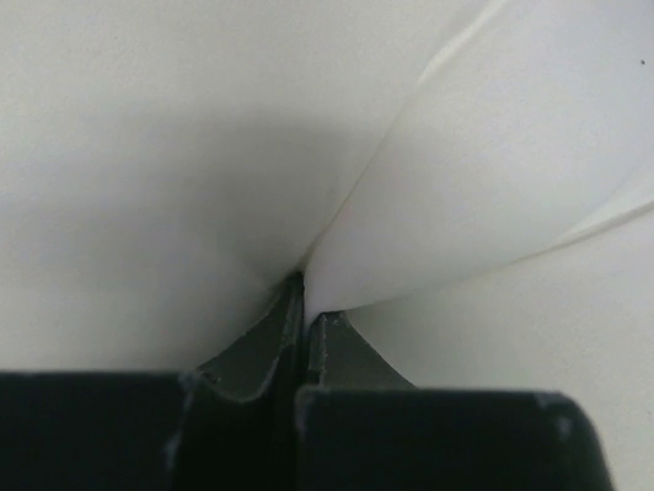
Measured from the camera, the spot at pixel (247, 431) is 0.048 m away.
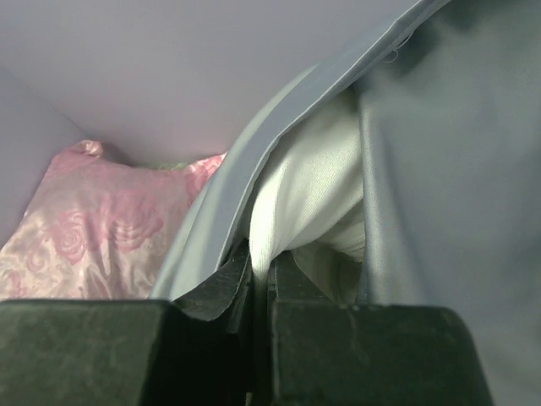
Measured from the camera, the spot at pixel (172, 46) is 0.579 m away.
